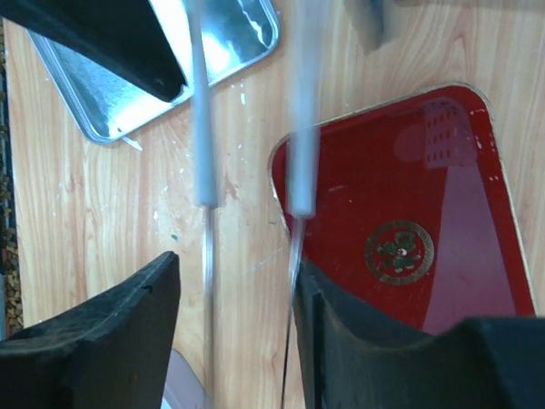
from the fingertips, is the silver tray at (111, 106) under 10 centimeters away No.
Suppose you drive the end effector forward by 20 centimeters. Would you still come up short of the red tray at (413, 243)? No.
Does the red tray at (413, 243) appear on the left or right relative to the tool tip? Right.
